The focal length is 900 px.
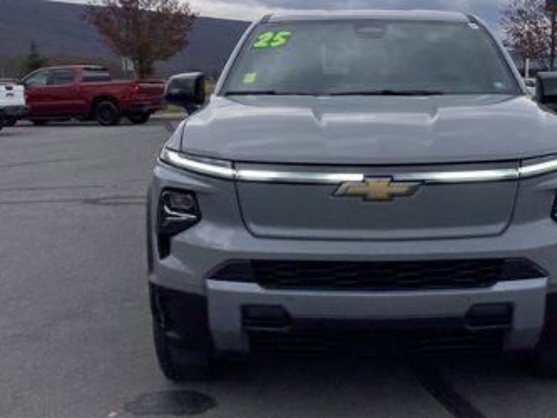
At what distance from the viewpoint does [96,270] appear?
676 cm

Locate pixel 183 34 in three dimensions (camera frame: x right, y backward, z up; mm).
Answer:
(-4910, -47288, 9075)

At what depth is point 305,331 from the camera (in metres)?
3.41

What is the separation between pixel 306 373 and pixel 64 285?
8.36 ft

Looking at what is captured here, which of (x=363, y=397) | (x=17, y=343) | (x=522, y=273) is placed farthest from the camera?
(x=17, y=343)

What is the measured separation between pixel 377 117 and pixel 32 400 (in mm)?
1968

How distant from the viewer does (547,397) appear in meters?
3.92

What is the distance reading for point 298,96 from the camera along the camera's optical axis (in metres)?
4.59

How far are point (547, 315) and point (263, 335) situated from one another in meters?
1.10

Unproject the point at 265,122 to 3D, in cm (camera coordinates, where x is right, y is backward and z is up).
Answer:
(-6, -385, 37)

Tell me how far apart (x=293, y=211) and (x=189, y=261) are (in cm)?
45

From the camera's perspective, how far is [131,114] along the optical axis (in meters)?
29.6

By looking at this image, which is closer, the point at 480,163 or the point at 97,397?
the point at 480,163

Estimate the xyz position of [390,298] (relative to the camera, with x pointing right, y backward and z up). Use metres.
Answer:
(0.41, -3.32, -0.33)

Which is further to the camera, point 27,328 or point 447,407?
point 27,328

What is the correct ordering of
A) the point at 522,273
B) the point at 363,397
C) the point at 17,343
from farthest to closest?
the point at 17,343 → the point at 363,397 → the point at 522,273

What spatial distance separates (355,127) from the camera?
3.70 m

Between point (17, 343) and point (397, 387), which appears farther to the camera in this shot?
point (17, 343)

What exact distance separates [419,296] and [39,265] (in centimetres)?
435

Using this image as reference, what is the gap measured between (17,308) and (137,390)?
1.80 m

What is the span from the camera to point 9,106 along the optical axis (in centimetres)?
2419

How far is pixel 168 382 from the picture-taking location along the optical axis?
4.30 meters

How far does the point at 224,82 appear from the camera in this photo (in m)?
4.96
